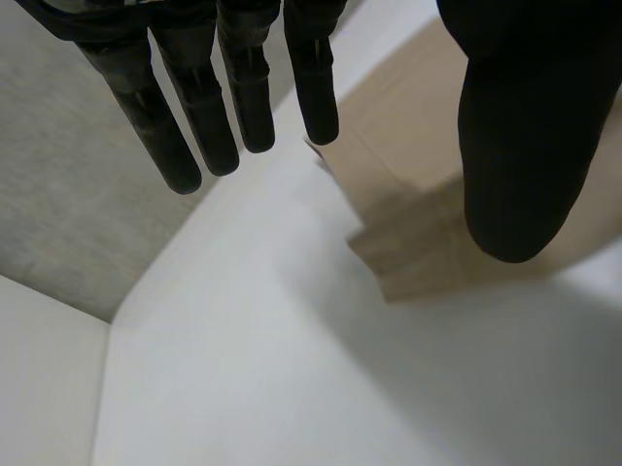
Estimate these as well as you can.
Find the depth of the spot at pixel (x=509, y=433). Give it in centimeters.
about 14.2 cm
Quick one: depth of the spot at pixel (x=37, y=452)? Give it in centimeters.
about 34.8 cm
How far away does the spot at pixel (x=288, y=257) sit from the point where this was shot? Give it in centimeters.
about 31.9 cm
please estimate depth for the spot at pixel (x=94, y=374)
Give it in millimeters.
about 481 mm
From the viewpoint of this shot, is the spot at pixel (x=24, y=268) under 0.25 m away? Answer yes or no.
no
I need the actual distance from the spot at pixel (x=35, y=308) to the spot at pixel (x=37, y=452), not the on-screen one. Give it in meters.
about 0.235 m
